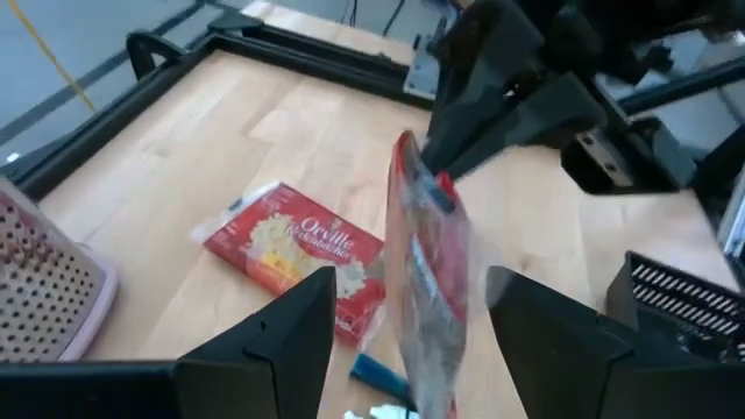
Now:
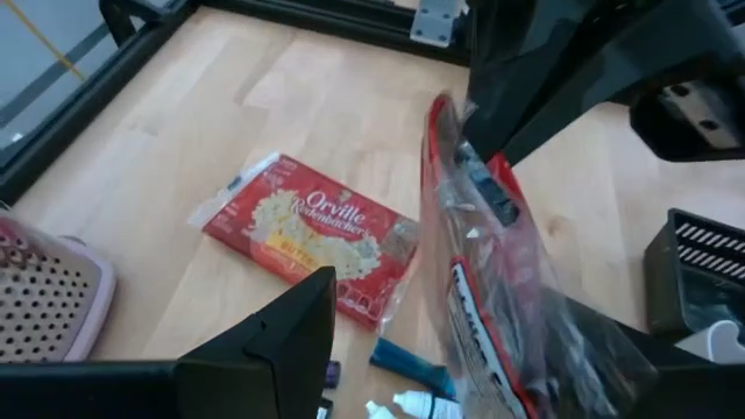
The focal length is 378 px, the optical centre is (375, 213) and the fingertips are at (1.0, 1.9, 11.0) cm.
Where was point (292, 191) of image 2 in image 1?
[288, 216]
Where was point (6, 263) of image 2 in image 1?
[31, 254]
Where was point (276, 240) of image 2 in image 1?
[270, 258]
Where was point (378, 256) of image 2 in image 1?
[364, 279]
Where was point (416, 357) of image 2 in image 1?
[395, 374]
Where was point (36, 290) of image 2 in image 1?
[51, 283]
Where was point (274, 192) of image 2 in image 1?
[271, 215]
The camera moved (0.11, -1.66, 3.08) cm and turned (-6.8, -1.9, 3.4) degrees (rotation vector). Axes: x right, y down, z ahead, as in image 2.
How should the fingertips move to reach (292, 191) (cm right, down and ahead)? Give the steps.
Match in image 1: (288, 216)
Lens distortion: small
Corrected for the turn = (288, 216) rotated by (6.8, 1.9, -3.4) degrees = (300, 176)
Shift in y = 176 - 191 = -15 px
Pixels from centre = 176 - 213 = -37 px
Depth = (focal length * move down - pixels from centre * move ahead) / shift = (378 * (-1.66) - (-37) * 3.08) / (-15) = (-627.48 - (-113.96)) / (-15) = -513.52 / (-15) = 34.2 cm
Right of the camera = (x - centre x) * depth / focal length = (292 - 375) * 34.2 / 378 = -7.5 cm
Down from the camera = (y - centre y) * depth / focal length = (191 - 213) * 34.2 / 378 = -2.0 cm
From the fingertips = (right, down, depth) - fingertips = (-7.5, -2.0, 34.2) - (1.0, 1.9, 11.0) = (-8.5, -3.9, 23.2) cm
Is that point where the fingertips would close? no
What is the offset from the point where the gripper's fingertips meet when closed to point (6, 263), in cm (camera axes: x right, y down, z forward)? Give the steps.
Match in image 1: (31, 254)
Lens distortion: small
Corrected for the turn = (31, 254) rotated by (6.8, 1.9, -3.4) degrees = (58, 228)
Shift in x = 58 - 6 = 52 px
Pixels from centre = 58 - 375 = -317 px
Depth = (focal length * move right - pixels from centre * move ahead) / shift = (378 * 0.11 - (-317) * 3.08) / 52 = (41.58 - (-976.36)) / 52 = 1017.94 / 52 = 19.6 cm
Right of the camera: about -19.4 cm
Down from the camera: about 2.6 cm
From the fingertips = (right, down, depth) - fingertips = (-19.4, 2.6, 19.6) - (1.0, 1.9, 11.0) = (-20.4, 0.7, 8.6) cm
Is that point where the fingertips would close? no
